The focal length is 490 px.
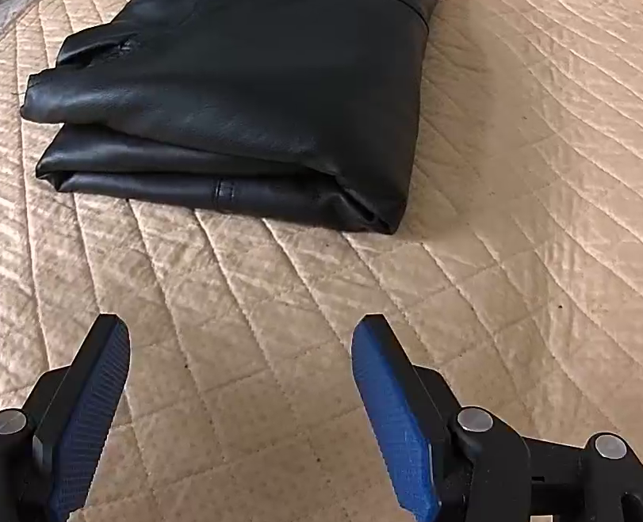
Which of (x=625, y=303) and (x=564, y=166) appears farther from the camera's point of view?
(x=564, y=166)

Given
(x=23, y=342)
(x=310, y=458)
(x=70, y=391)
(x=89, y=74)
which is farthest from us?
(x=89, y=74)

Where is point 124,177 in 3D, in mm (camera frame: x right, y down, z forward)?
(-105, -44, 243)

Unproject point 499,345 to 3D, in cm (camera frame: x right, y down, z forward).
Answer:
(7.9, 3.8, 20.5)

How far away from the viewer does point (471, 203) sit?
0.249 m

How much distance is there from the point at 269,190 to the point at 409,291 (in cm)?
8.0

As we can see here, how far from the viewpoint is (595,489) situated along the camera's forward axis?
6.7 centimetres

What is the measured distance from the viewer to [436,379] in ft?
0.323

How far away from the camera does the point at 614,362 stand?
7.74 inches

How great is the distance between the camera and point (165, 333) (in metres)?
0.199

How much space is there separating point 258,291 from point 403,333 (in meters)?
0.065

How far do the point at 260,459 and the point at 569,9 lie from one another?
44.3 centimetres

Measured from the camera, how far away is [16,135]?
28.7 centimetres

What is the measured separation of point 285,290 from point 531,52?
28.2 cm

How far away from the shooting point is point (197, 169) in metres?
0.227

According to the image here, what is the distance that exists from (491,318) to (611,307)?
0.069m

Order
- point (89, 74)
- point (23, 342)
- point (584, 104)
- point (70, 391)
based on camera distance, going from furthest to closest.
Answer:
1. point (584, 104)
2. point (89, 74)
3. point (23, 342)
4. point (70, 391)

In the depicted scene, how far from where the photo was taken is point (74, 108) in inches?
8.62

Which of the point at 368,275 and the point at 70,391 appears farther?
the point at 368,275

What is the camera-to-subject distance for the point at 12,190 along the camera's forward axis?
0.253 metres

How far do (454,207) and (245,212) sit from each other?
107 mm

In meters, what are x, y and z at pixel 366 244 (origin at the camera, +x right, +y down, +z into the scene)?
(0.021, -0.008, 0.228)

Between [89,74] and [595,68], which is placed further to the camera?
[595,68]
